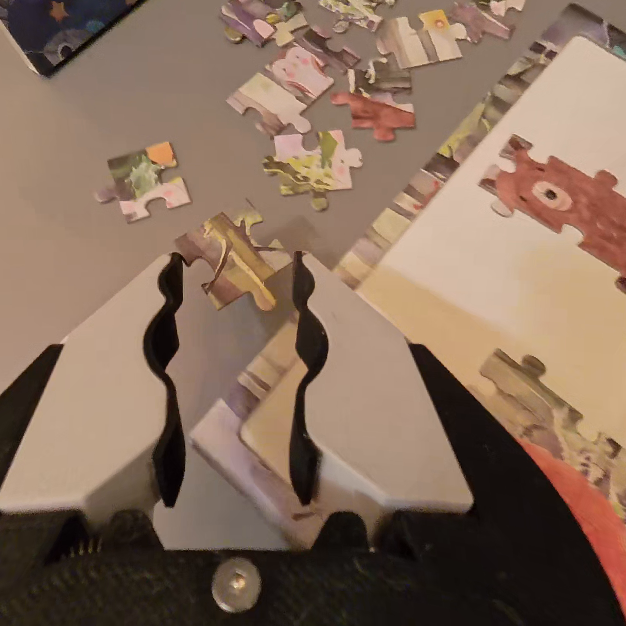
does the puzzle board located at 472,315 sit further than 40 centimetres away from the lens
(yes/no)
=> no
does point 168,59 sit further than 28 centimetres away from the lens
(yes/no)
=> no
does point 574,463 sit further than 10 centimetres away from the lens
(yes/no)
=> yes
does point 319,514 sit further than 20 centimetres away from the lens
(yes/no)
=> no
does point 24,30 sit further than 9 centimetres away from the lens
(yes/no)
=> yes
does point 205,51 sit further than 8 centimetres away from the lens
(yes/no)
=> yes
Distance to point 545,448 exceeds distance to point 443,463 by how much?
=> roughly 11.8 centimetres
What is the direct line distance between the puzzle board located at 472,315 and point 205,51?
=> roughly 18.6 centimetres
